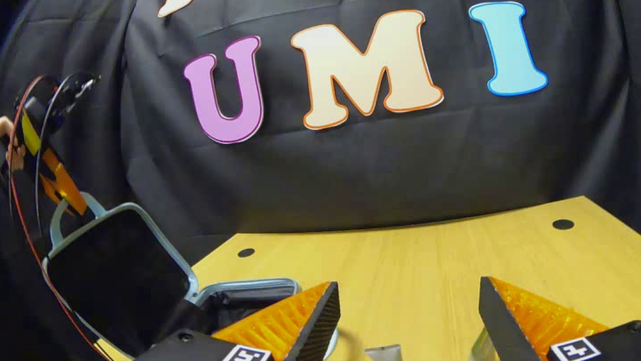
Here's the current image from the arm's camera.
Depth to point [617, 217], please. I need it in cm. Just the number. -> 52.8
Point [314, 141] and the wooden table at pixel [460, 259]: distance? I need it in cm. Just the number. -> 48.1
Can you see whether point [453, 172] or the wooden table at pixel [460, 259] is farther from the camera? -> point [453, 172]
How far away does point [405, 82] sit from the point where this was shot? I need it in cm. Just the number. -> 64.1
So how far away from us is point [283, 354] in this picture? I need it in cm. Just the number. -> 8.8
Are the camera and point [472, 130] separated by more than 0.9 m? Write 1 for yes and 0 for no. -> 0
